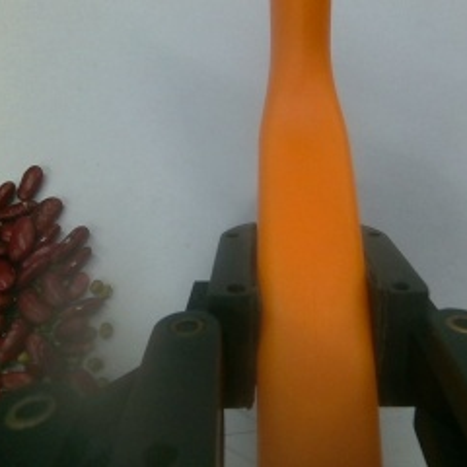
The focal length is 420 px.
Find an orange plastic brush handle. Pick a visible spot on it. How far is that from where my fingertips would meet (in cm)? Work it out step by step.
Where the fingertips would meet: at (295, 265), depth ≈ 11.2 cm
Orange plastic brush handle: at (316, 357), depth ≈ 7.8 cm
Forward = object depth - fingertip depth = 7.8 - 11.2 = -3.4 cm
Right of the fingertips ≈ 0.1 cm
Down from the fingertips ≈ 1.5 cm
Total distance = √(forward² + right² + down²) = √((-3.4)² + 0.1² + 1.5²) = 3.7 cm
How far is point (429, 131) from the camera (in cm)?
17.6
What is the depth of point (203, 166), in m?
0.171
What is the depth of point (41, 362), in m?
0.140
